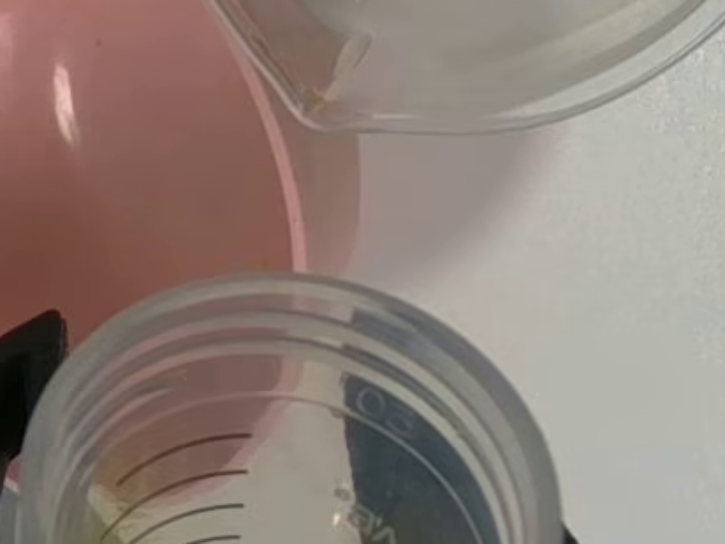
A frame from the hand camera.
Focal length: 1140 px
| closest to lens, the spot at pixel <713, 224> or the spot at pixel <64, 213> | the spot at pixel <713, 224> |
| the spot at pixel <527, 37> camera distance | 25.3 cm |
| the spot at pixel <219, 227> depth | 28.7 cm |
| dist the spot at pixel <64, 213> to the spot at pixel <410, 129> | 9.6 cm |
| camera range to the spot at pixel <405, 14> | 26.2 cm |
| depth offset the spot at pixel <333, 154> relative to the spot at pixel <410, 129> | -5.6 cm |
